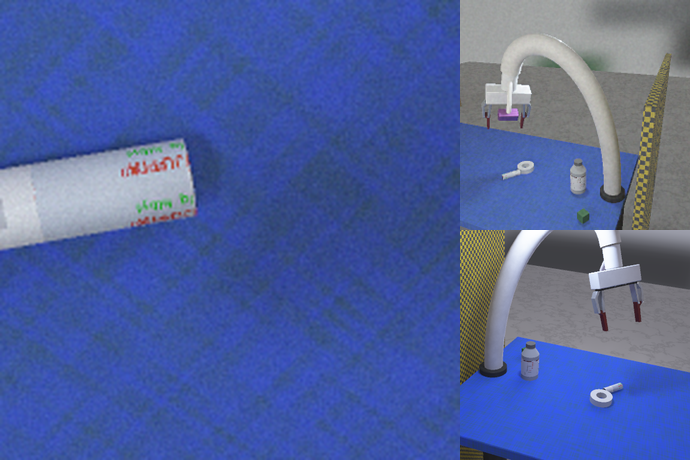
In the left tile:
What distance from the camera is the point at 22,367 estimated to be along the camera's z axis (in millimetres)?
355

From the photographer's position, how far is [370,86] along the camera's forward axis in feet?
1.093

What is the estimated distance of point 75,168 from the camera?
12.39 inches

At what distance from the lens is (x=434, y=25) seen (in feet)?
1.077
